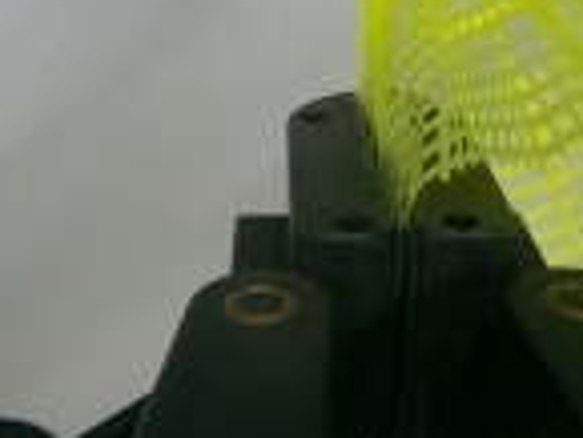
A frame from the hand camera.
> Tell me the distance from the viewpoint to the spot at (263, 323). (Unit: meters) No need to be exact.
approx. 0.08 meters
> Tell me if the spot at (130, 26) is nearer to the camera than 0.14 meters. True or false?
false
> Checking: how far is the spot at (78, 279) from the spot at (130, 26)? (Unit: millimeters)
approx. 57 millimeters
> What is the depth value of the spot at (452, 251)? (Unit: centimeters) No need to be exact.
approx. 8 centimeters
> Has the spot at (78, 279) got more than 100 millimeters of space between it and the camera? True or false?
true
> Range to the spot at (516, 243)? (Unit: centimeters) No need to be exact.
approx. 8 centimeters
